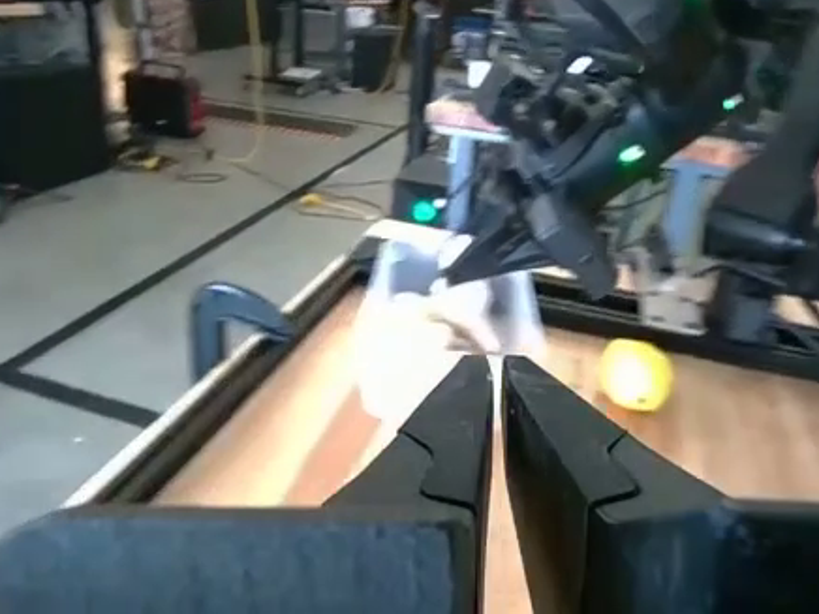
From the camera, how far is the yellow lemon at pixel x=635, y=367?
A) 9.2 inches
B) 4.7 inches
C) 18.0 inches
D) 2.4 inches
C
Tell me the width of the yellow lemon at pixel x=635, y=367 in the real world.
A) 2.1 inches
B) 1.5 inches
A
